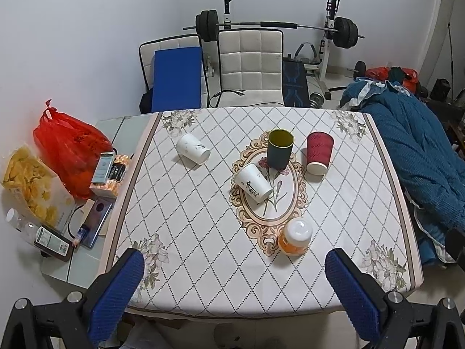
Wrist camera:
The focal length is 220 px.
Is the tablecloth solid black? No, it is a light cloth with a diamond pattern and floral designs.
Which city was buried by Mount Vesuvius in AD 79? Pompeii
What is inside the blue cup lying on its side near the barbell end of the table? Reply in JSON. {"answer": "The cup lying on its side there is white, not blue, and its contents can't be seen."}
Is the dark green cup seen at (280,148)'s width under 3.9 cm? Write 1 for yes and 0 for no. 0
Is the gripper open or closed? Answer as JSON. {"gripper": "open"}
